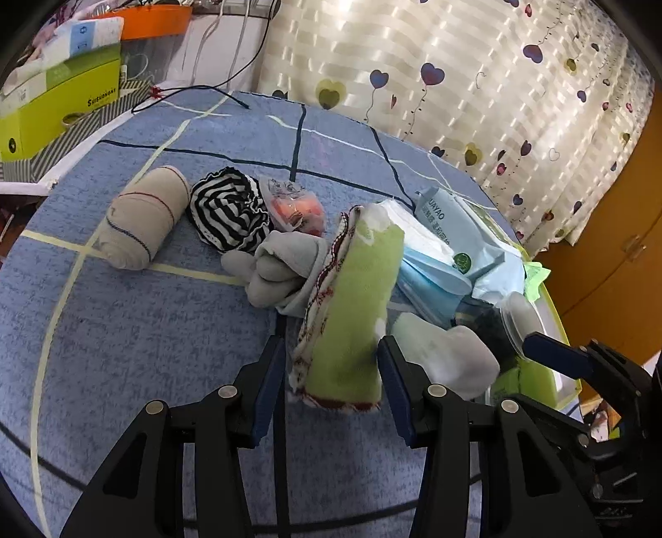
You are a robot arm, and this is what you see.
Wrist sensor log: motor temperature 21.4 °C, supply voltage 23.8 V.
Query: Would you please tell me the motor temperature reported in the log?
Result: The motor temperature is 21.4 °C.
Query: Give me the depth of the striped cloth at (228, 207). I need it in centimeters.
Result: 17.8
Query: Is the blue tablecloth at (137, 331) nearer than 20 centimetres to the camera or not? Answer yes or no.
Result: Yes.
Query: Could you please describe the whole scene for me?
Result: A bed or table covered with a blue checked cloth holds a row of small items, including rolled and folded fabrics, a face mask and a soft pack. Behind it hang pale curtains printed with hearts, with brown cupboard doors on the right and boxes on the left. Black gripper parts reach in from the bottom of the view.
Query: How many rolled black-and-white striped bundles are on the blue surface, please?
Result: Just one
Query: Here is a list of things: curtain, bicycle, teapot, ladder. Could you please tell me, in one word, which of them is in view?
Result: Curtain
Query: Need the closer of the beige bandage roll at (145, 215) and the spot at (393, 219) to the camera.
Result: beige bandage roll at (145, 215)
